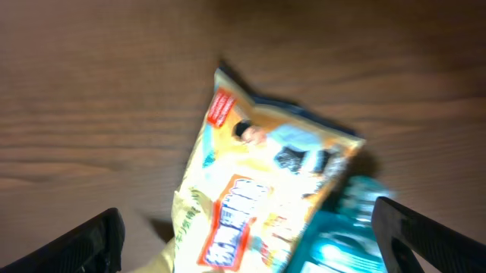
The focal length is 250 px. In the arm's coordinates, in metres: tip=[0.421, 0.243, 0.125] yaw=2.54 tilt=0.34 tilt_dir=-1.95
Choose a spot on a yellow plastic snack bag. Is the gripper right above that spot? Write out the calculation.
Yellow plastic snack bag: pixel (270, 156)
Spot straight below the gripper: (250, 171)
Offset right in the picture ≈ 0.015 m
Offset up in the picture ≈ 0.009 m
Picture right, in the arm's axes = (cos(yaw), sin(yaw)) = (cos(2.54), sin(2.54)) = (-0.824, 0.566)
Picture up, in the arm's axes = (-sin(yaw), cos(yaw)) = (-0.566, -0.824)
Move = offset right · picture right + offset up · picture up = 0.015 · (-0.824, 0.566) + 0.009 · (-0.566, -0.824) = (-0.017, 0.001) m
Target = tip + move = (0.421, 0.243) + (-0.017, 0.001) = (0.404, 0.244) m
Distance to move = √((-0.017)² + 0.001²) = 0.017 m
Lined up (within 0.02 m)? 0.017 < 0.02, so yes
